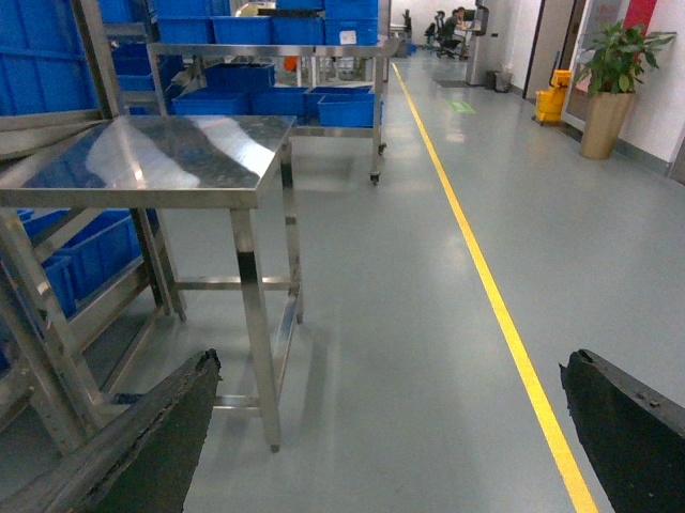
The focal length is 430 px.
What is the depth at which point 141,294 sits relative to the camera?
181.5cm

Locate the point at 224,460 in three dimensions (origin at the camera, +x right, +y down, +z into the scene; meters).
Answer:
(-0.338, 0.530, 1.162)

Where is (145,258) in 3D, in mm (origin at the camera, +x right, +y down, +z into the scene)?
(-733, -26, 1542)

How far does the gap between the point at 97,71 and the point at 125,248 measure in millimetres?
611

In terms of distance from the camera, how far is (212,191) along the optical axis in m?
0.77

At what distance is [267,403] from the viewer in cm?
107.6

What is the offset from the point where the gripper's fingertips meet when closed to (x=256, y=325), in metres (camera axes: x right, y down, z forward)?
(-0.212, 0.109, 0.838)

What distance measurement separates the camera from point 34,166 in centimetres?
89.3

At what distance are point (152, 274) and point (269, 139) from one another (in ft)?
2.62

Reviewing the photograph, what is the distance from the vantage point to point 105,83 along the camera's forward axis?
123.7 cm

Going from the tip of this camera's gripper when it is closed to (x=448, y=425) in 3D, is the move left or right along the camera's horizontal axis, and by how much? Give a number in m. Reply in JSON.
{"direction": "right", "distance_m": 0.284}

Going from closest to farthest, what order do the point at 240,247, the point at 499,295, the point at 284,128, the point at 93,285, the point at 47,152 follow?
1. the point at 240,247
2. the point at 47,152
3. the point at 284,128
4. the point at 93,285
5. the point at 499,295

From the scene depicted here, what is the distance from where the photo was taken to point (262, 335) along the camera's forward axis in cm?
95.6

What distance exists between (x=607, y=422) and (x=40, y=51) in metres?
1.43

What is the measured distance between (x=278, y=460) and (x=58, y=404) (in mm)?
565

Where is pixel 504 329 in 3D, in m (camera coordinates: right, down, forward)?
(0.597, 0.249, 1.650)

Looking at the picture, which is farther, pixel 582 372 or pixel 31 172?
pixel 31 172

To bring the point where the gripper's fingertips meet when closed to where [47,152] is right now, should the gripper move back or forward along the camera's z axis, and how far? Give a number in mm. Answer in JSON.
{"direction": "forward", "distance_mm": 869}

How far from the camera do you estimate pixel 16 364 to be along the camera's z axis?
96.3 centimetres

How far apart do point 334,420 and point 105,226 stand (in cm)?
110.9

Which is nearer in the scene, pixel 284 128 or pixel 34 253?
pixel 34 253

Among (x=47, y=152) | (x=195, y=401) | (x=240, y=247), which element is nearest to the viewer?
(x=195, y=401)

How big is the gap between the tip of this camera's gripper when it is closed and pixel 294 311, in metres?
1.36

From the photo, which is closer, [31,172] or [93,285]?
[31,172]

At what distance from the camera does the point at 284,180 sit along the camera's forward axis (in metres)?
1.32

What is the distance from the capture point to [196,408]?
8.7cm
